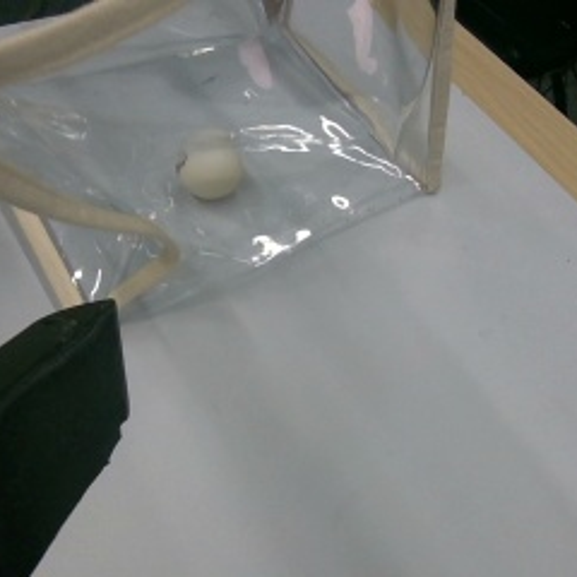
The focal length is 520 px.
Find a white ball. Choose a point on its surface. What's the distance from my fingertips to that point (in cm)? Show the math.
Where the fingertips would meet: at (374, 318), depth ≈ 11.2 cm
White ball: at (212, 171), depth ≈ 33.2 cm
Forward = object depth - fingertip depth = 33.2 - 11.2 = 22.0 cm
Right of the fingertips ≈ -8.5 cm
Down from the fingertips ≈ -8.0 cm
Straight-line distance = √(forward² + right² + down²) = √(22.0² + (-8.5)² + (-8.0)²) = 24.9 cm
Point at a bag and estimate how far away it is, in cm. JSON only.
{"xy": [200, 128], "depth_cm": 36.5}
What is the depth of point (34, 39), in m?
0.12
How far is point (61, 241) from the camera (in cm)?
29.8
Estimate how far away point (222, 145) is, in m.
0.36
